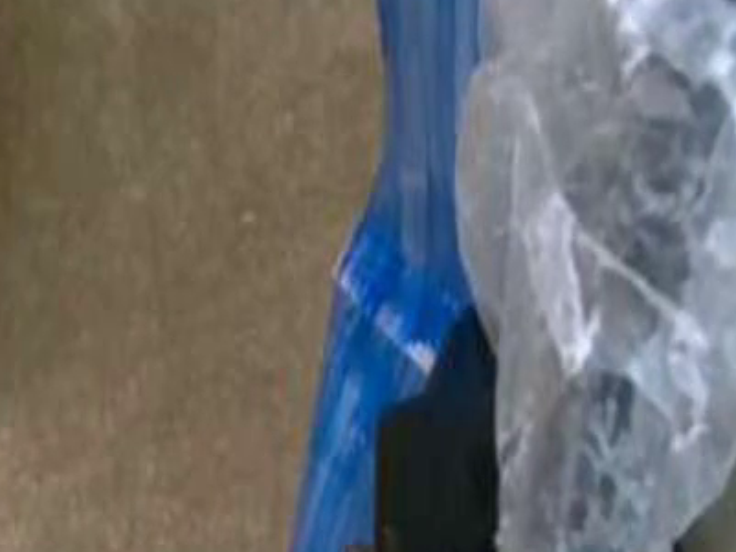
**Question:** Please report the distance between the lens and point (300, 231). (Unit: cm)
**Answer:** Roughly 49.3 cm from the viewpoint.

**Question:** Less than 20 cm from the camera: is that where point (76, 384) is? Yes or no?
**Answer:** No.

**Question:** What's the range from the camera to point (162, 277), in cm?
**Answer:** I'd estimate 48.5 cm.

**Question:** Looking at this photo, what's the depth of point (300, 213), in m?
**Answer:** Close to 0.496 m.

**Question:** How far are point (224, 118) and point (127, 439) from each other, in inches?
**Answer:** It comes to 5.8 in.

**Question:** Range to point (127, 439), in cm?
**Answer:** Its depth is about 45.8 cm.

